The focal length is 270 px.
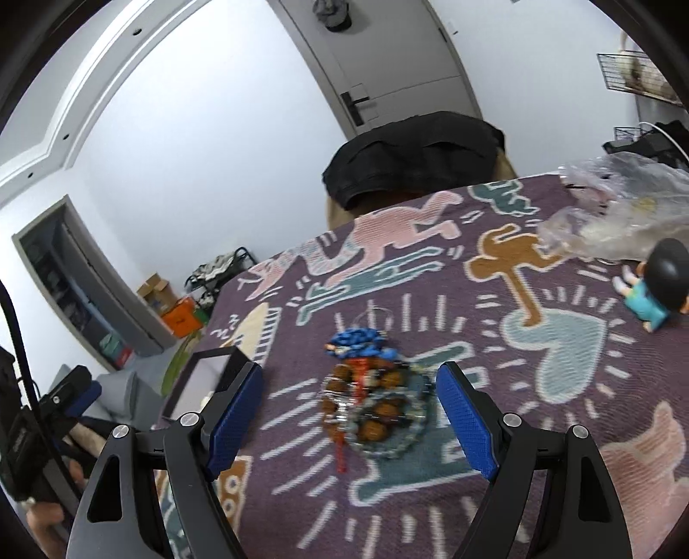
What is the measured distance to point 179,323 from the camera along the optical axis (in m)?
2.292

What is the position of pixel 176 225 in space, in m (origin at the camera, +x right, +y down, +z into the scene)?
(-1.401, -0.572, 1.781)

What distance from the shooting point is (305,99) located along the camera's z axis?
126.8 centimetres

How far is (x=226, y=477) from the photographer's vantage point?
0.222 m

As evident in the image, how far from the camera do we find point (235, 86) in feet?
3.849

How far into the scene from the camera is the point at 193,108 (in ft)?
4.026

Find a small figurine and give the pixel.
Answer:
(656, 284)

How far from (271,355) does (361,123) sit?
5.000ft

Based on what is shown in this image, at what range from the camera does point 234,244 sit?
190.0 cm

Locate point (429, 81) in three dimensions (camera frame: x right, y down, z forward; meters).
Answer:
(0.485, -1.301, 1.156)

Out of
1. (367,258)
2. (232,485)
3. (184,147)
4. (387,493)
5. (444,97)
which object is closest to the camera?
(387,493)

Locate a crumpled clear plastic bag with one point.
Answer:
(620,215)

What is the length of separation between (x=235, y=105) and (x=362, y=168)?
1.346m

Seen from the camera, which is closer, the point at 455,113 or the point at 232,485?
the point at 232,485

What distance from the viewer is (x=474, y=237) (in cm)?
35.6

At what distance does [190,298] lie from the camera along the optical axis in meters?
2.141

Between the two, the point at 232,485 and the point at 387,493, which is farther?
the point at 232,485

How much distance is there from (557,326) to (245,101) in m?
1.856

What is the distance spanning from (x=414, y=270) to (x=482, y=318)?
134 mm
